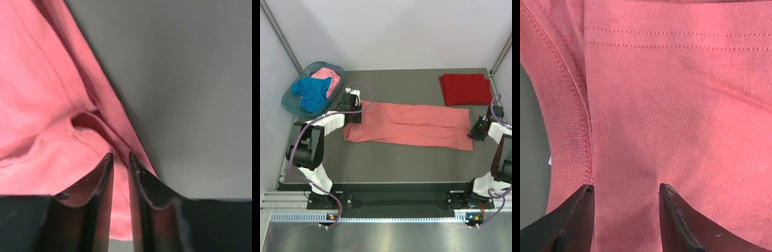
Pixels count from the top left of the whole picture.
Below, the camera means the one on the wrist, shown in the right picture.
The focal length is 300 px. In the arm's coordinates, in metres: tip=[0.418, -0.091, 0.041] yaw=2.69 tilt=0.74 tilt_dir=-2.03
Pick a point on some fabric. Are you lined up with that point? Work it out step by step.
Fabric: at (720, 106)
Where the gripper would land, going straight down: (625, 186)
Gap right in the picture ≈ 0.049 m
Gap up in the picture ≈ 0.041 m
Picture right, in the arm's axes = (cos(yaw), sin(yaw)) = (cos(2.69), sin(2.69)) = (-0.900, 0.436)
Picture up, in the arm's axes = (-sin(yaw), cos(yaw)) = (-0.436, -0.900)
Move = gap right × picture right + gap up × picture up = 0.049 × (-0.900, 0.436) + 0.041 × (-0.436, -0.900) = (-0.062, -0.016) m
Goal = tip + move = (0.418, -0.091) + (-0.062, -0.016) = (0.356, -0.107) m
Distance to move = √((-0.062)² + (-0.016)²) = 0.064 m
Lined up (within 0.02 m)? 0.064 ≥ 0.02, so no
